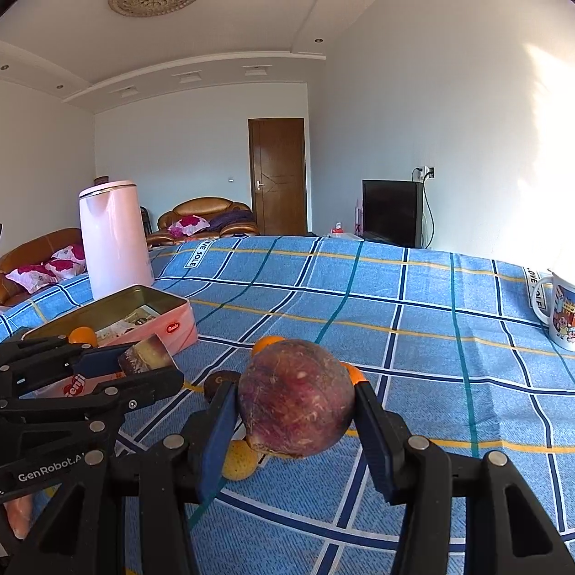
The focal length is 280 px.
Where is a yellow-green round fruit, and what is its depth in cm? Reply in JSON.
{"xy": [240, 463], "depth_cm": 14.7}
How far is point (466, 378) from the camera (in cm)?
22.0
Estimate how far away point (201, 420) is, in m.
0.09
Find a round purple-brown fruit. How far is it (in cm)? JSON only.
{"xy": [294, 391], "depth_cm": 9.6}
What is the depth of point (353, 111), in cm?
224.8
